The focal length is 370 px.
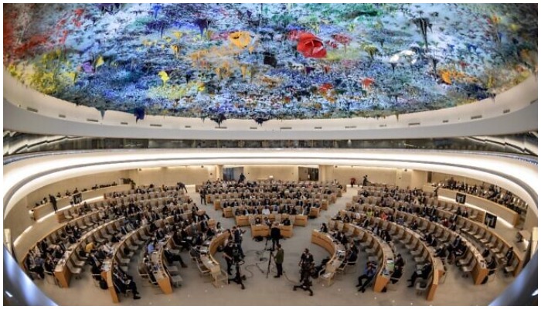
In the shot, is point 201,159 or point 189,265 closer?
point 189,265

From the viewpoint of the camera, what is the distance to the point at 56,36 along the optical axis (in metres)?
10.8

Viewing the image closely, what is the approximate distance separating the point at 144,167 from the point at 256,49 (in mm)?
14843

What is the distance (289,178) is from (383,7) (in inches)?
925

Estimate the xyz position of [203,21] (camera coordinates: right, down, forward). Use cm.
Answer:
(-209, -417, 1143)

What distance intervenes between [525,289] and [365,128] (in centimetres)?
2297

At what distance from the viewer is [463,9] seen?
960 centimetres

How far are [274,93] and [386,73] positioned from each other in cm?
683

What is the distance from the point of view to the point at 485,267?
35.0 ft

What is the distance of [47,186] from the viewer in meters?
20.4

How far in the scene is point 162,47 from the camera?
13.4 meters

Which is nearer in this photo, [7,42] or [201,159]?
[7,42]

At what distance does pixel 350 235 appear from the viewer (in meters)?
15.3

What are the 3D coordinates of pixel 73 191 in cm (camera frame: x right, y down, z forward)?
(-1214, 226, 2248)

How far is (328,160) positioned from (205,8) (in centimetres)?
2035

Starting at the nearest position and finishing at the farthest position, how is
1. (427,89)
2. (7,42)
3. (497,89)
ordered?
(7,42) → (497,89) → (427,89)

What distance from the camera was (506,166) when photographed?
1512cm

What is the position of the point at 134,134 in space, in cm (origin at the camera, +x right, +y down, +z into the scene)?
(-850, -123, 2278)

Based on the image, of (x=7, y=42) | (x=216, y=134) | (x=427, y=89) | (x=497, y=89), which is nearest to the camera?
(x=7, y=42)

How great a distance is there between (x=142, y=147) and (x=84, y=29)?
15740mm

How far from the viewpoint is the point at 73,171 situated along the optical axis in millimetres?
18219

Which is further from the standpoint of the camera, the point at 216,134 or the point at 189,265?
the point at 216,134

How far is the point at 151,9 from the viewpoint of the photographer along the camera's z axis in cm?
1041
